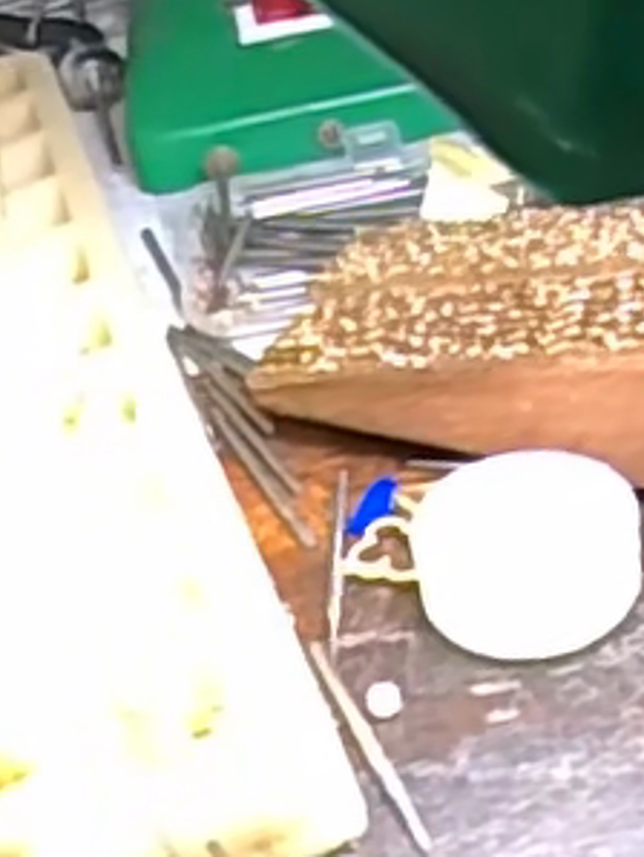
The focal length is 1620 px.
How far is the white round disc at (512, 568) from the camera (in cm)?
23.6
